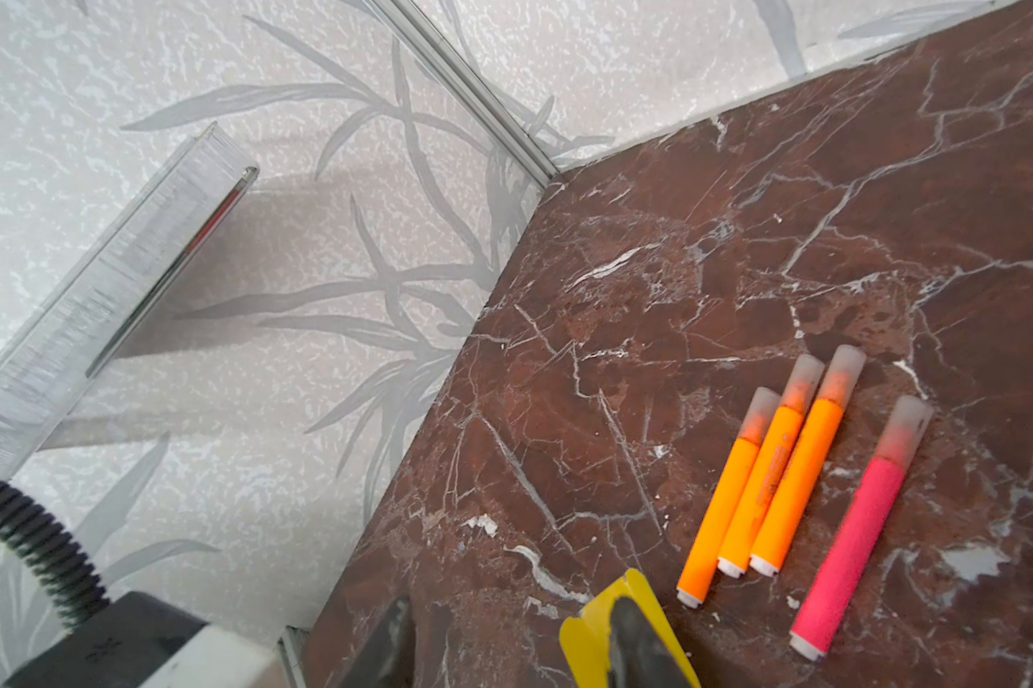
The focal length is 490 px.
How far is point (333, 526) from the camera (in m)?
0.662
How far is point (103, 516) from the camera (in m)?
0.529
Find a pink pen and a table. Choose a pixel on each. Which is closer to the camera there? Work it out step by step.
Pink pen: at (859, 541), depth ≈ 23.6 cm
Table: at (952, 206), depth ≈ 29.7 cm
Depths: 23.6 < 29.7
Closer: pink pen
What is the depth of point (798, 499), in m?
0.267
